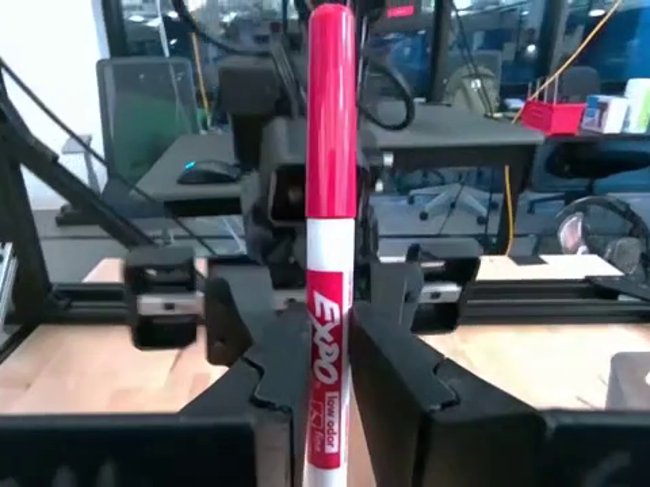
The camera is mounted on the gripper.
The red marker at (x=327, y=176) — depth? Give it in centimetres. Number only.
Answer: 9.7
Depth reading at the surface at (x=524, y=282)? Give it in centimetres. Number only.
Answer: 58.1
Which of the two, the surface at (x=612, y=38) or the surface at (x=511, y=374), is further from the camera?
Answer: surface at (x=612, y=38)
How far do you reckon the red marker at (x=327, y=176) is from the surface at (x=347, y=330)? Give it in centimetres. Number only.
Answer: 3.5
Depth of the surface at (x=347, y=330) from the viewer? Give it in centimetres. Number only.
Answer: 10.1
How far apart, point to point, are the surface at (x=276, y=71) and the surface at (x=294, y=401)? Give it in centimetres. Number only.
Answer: 22.1
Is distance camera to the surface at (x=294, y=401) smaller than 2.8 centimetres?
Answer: no
